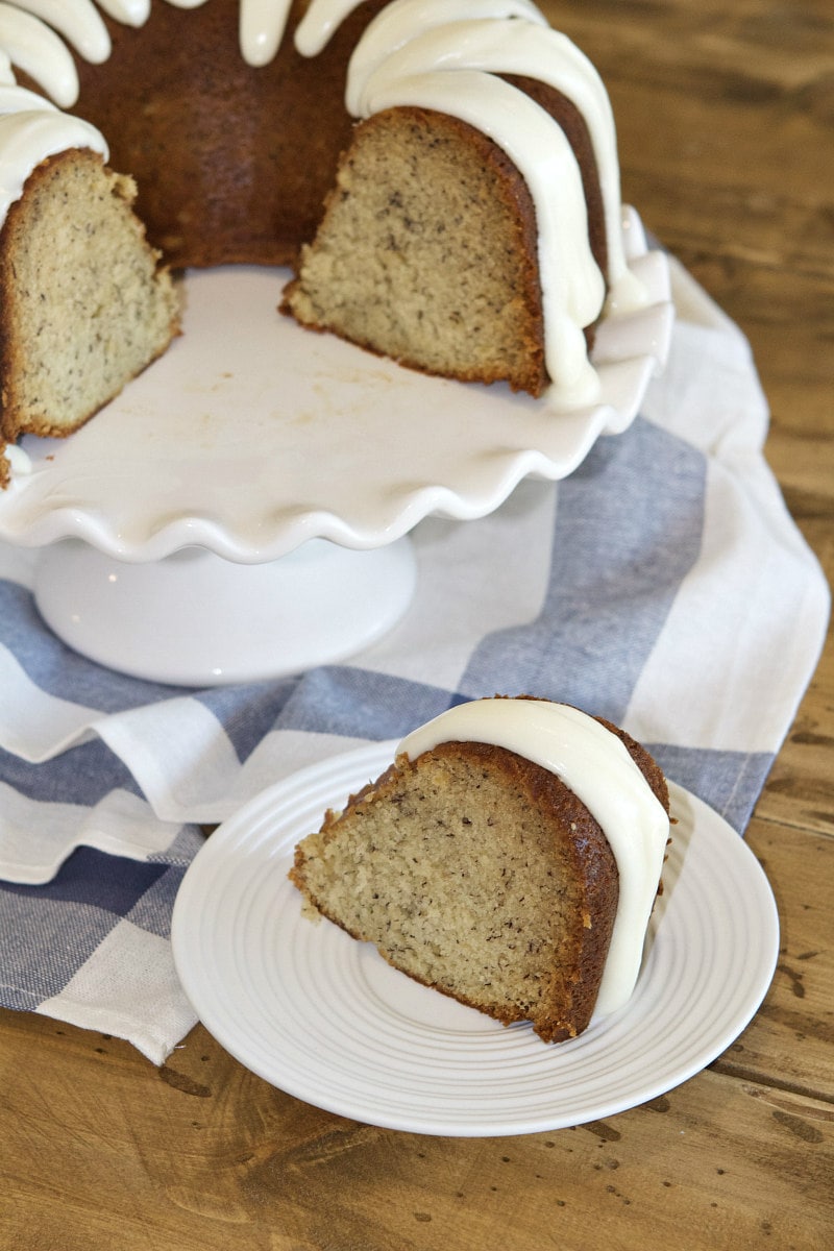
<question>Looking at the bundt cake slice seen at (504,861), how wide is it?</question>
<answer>I'd put it at 3.3 inches.</answer>
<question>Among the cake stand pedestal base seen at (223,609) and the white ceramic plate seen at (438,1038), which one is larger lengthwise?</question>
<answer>The white ceramic plate, by longest dimension.</answer>
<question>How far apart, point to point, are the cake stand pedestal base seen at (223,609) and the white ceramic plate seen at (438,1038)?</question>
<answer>Estimated: 8.1 inches.</answer>
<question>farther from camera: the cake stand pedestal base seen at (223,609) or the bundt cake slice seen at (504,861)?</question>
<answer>That would be the cake stand pedestal base.</answer>
